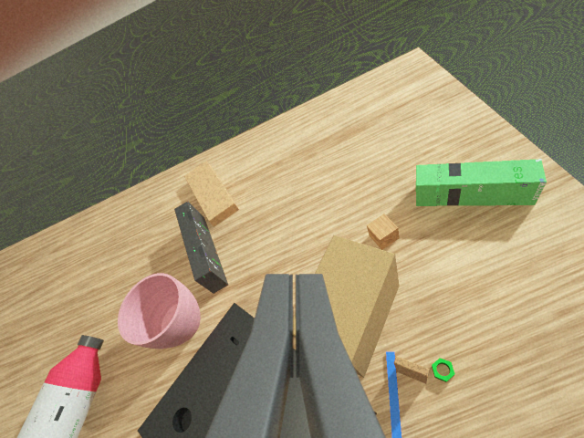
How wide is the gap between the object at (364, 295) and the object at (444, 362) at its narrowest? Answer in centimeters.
5.9
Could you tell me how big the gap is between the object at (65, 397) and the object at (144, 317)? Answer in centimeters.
6.6
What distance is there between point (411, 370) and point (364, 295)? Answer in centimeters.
7.9
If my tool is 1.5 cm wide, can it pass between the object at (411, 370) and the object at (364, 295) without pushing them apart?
yes
